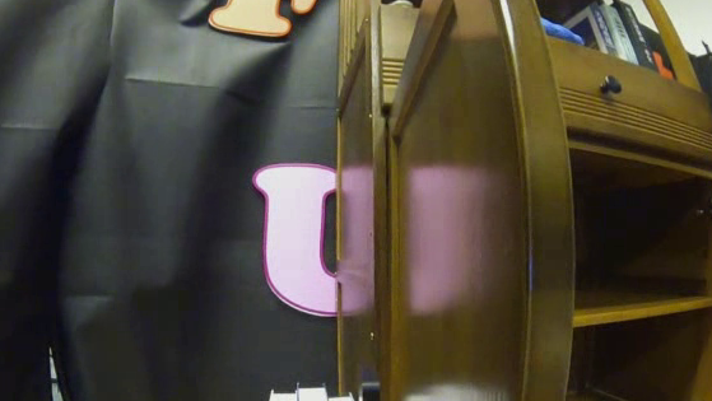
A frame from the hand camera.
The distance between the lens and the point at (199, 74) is 59.6 cm.
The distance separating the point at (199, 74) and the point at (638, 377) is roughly 95.2 cm.
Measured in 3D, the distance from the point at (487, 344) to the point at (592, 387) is 76.9 cm.
